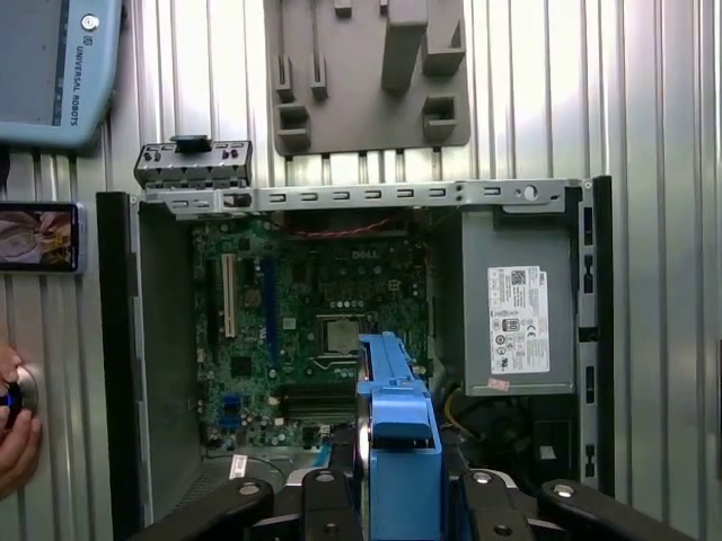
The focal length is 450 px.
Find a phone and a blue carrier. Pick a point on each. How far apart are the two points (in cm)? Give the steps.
Phone: at (40, 237), depth: about 47.6 cm
Blue carrier: at (395, 423), depth: about 13.5 cm
Gap across the image: about 36.7 cm
Depth gap = 47.6 - 13.5 = 34.1 cm
Total distance = sqrt(gap across the image^2 + depth gap^2) = sqrt(36.7^2 + 34.1^2) = 50.1 cm
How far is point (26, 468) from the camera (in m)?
0.476
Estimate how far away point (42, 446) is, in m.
0.495
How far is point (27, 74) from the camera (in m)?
0.449
